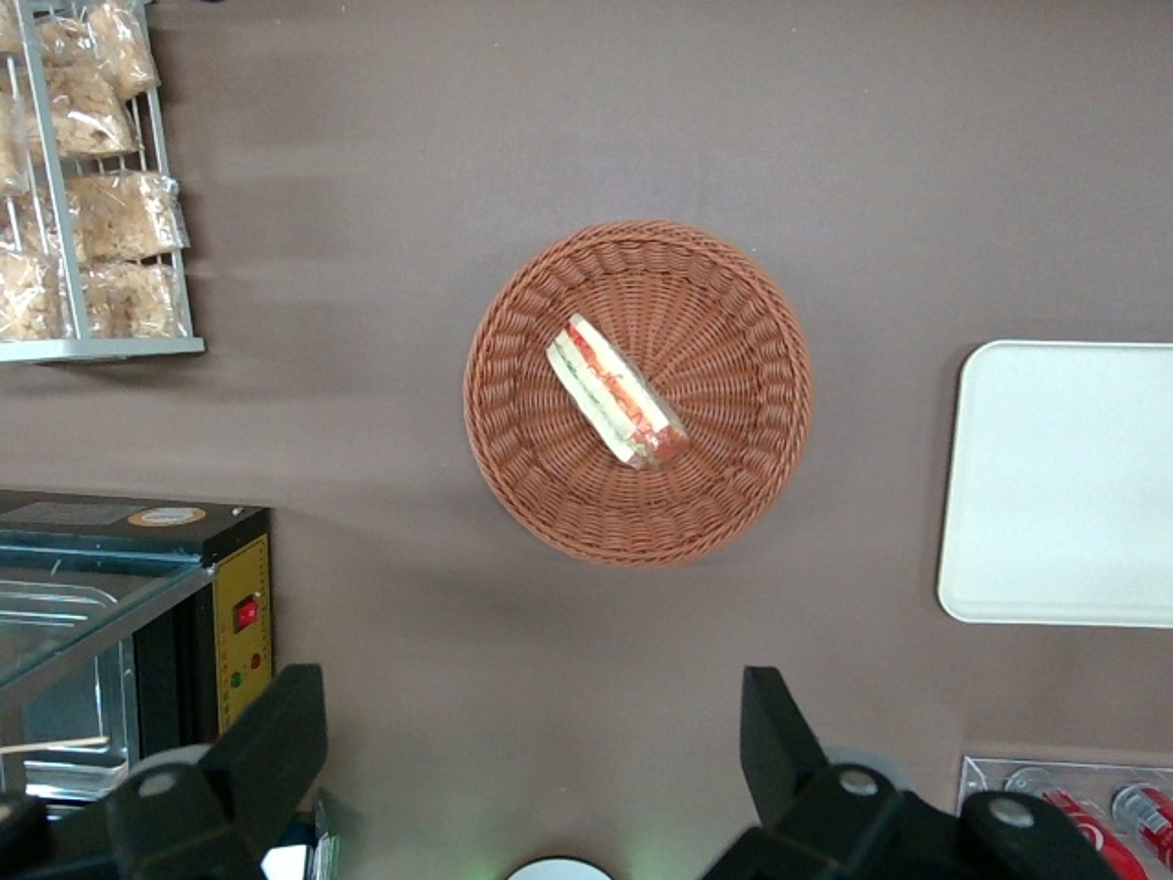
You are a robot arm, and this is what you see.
Operator: Which side edge of the image, left or right, would the cream tray at (1062, 486) reach if pushed sideways along the longest route out?
Robot: Left
Operator: If a slot were cut just big enough for the sandwich to pass through lying flat, could the round reddish-brown basket at (734, 367) also pass through it?
Robot: No
